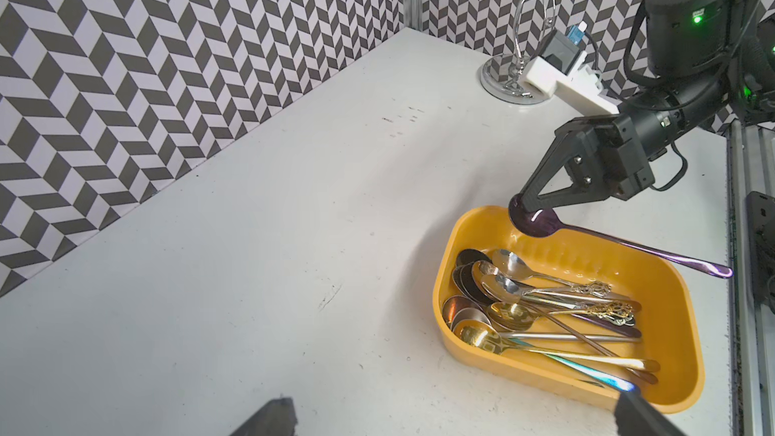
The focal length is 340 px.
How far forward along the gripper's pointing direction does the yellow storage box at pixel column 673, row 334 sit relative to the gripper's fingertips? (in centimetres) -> 17.7 centimetres
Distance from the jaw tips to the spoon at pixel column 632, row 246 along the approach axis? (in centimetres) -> 24.2 centimetres
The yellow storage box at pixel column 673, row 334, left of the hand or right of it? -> right
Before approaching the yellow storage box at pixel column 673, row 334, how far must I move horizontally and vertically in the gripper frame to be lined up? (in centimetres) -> 23.3 centimetres right, 15.9 centimetres down
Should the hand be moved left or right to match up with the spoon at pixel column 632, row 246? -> right
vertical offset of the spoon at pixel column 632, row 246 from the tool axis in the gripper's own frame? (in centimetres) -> 10.7 centimetres down
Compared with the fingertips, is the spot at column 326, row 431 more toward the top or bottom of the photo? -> bottom
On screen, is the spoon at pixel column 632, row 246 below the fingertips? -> no
